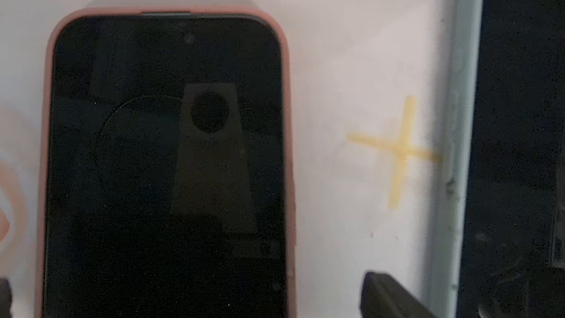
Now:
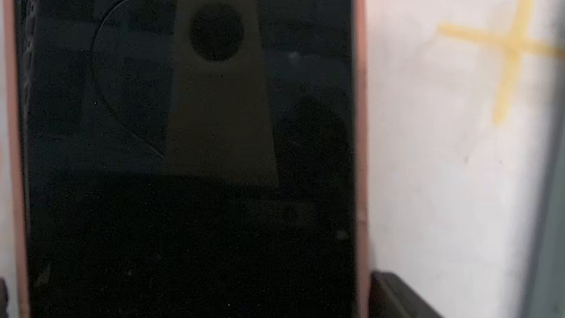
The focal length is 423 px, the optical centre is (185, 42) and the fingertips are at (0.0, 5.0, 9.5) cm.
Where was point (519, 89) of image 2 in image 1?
[407, 182]
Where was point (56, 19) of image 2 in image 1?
[77, 118]
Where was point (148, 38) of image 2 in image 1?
[142, 135]
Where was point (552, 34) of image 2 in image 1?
[428, 144]
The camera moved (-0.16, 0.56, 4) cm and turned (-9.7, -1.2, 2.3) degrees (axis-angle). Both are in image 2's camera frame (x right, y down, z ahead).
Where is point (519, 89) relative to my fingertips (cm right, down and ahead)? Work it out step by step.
In image 1: (407, 182)
Lens distortion: small
Without the rotation = (407, 182) rotated by (9.7, 1.2, -2.3) degrees = (414, 98)
Parallax in x = 414 − 519 = -105 px
Pixels from centre = 414 − 185 = 229 px
Depth = (focal length × move right − pixels from centre × move ahead) ÷ parallax = (423 × (-0.16) − 229 × 4) ÷ (-105) = (-67.68 − 916) ÷ (-105) = -983.68 ÷ (-105) = 9.4 cm
Right of the camera = (x − centre x) × depth ÷ focal length = (519 − 185) × 9.4 ÷ 423 = 7.4 cm
Down from the camera = (y − centre y) × depth ÷ focal length = (89 − 42) × 9.4 ÷ 423 = 1.0 cm
From the fingertips = (right, down, depth) − fingertips = (7.4, 1.0, 9.4) − (0.0, 5.0, 9.5) = (7.4, -4.0, -0.1) cm
Is that point where the fingertips would close? no
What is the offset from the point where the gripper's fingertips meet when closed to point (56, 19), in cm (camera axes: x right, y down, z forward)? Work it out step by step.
In image 1: (77, 118)
Lens distortion: small
Without the rotation = (77, 118) rotated by (9.7, 1.2, -2.3) degrees = (90, 49)
Parallax in x = 90 − 56 = 34 px
Pixels from centre = 90 − 185 = -95 px
Depth = (focal length × move right − pixels from centre × move ahead) ÷ parallax = (423 × (-0.16) − (-95) × 4) ÷ 34 = (-67.68 − (-380)) ÷ 34 = 312.32 ÷ 34 = 9.2 cm
Right of the camera = (x − centre x) × depth ÷ focal length = (56 − 185) × 9.2 ÷ 423 = -2.8 cm
Down from the camera = (y − centre y) × depth ÷ focal length = (19 − 42) × 9.2 ÷ 423 = -0.5 cm
From the fingertips = (right, down, depth) − fingertips = (-2.8, -0.5, 9.2) − (0.0, 5.0, 9.5) = (-2.8, -5.5, -0.3) cm
Is that point where the fingertips would close? no
